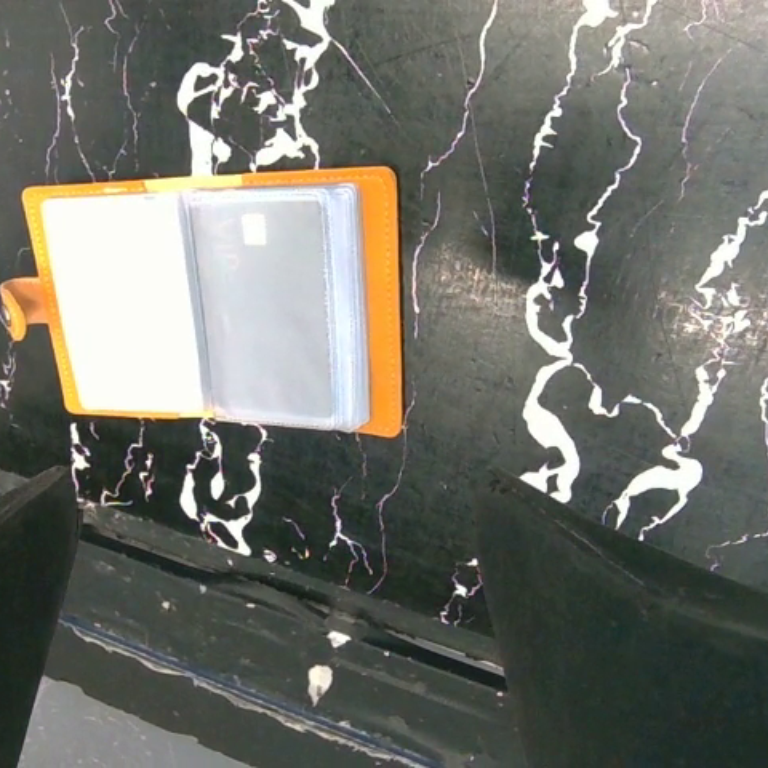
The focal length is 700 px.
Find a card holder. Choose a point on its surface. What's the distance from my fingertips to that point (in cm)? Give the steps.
Where the fingertips would meet: at (272, 480), depth: about 14.9 cm
Card holder: at (212, 295), depth: about 27.4 cm
Ahead = object depth - fingertip depth = 27.4 - 14.9 = 12.5 cm
Right of the fingertips: about -2.5 cm
Down from the fingertips: about -5.7 cm
Straight-line distance = sqrt(ahead^2 + right^2 + down^2) = sqrt(12.5^2 + (-2.5)^2 + (-5.7)^2) = 14.0 cm
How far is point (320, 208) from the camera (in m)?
0.245
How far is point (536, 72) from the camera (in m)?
0.215
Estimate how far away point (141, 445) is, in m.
0.336
